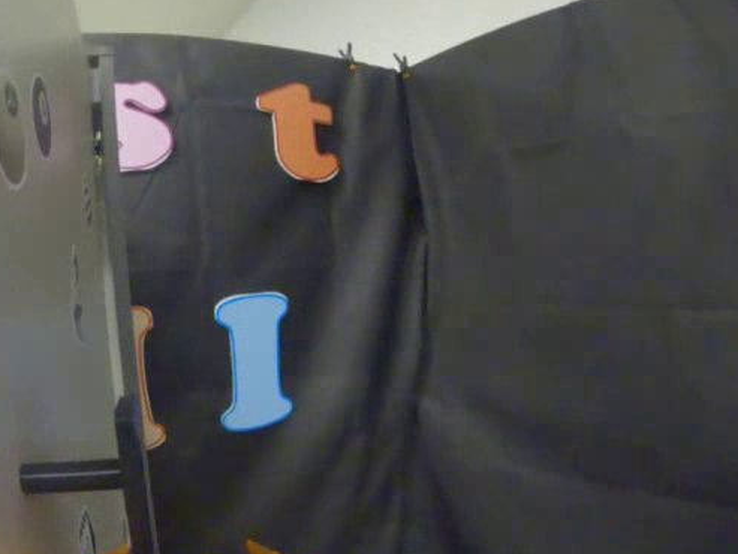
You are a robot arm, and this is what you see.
Work out which of the surface at (286, 137) and the surface at (150, 189) is closer to the camera. -> surface at (150, 189)
Let me know the depth of the surface at (238, 340). [cm] -> 98.7
Estimate the distance from the camera to the surface at (497, 180). [cm] -> 110.8
Quick one: depth of the surface at (485, 321)? [cm] -> 112.3
What's the z-distance of the surface at (377, 240) from the camera? [cm] -> 120.8
